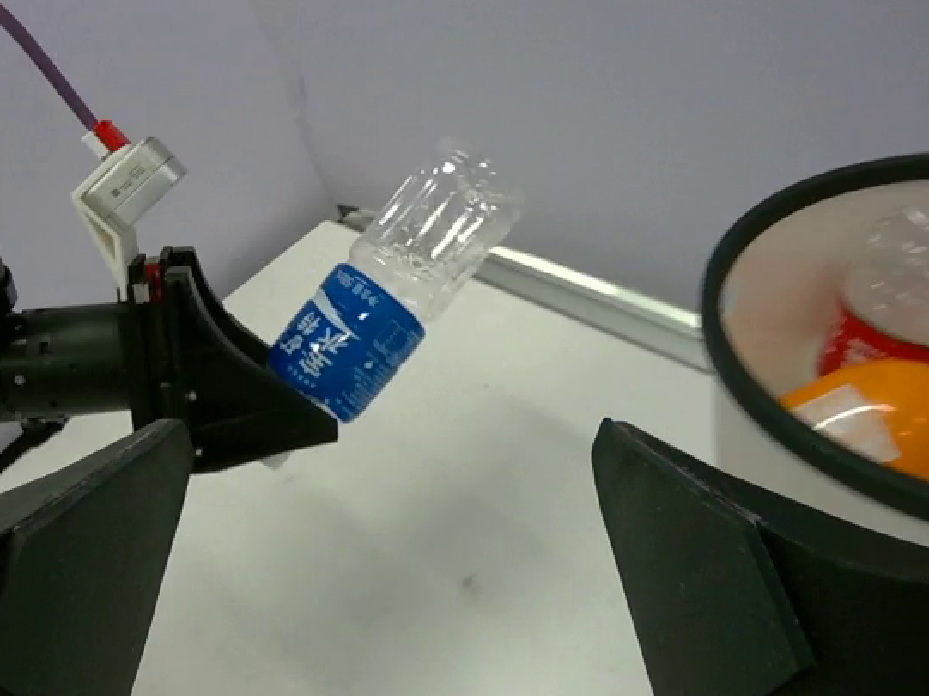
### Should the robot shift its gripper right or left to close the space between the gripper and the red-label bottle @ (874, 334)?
right

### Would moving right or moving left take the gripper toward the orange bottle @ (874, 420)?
right

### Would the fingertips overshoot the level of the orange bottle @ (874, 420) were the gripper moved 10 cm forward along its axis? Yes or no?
yes

